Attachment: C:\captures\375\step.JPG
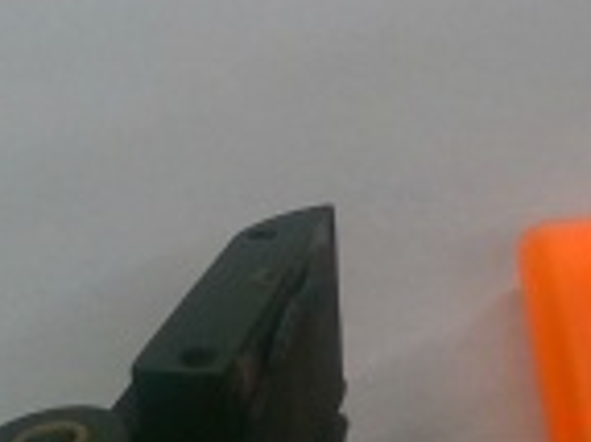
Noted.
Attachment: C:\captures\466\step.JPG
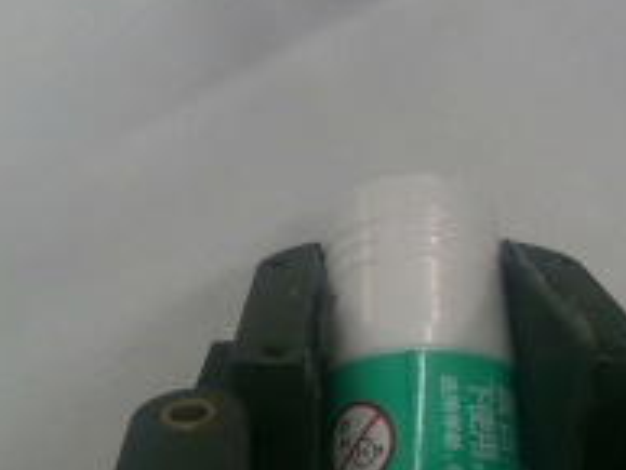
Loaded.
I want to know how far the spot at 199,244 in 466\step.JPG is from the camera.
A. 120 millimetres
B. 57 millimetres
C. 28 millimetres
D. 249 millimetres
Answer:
A
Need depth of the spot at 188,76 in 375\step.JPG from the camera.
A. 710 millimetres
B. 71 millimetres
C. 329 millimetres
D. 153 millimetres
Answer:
D
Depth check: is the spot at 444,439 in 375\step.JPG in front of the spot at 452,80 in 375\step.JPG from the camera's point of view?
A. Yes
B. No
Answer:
A
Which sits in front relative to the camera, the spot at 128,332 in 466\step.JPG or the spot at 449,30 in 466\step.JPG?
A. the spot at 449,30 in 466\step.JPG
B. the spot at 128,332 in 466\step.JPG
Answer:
B
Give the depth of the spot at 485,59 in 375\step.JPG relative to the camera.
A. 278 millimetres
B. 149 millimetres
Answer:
B
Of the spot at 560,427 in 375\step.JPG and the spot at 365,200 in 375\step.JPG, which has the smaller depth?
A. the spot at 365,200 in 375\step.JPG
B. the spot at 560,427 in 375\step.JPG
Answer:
B
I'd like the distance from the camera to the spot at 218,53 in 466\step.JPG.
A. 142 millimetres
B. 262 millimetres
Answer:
A
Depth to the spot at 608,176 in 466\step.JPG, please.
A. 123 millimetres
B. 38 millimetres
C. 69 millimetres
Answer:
A
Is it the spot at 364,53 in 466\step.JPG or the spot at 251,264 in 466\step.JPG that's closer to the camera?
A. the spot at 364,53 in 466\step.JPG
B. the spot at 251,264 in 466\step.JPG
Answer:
B
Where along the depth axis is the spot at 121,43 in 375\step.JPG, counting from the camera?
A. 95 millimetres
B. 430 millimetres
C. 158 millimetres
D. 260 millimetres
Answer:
C
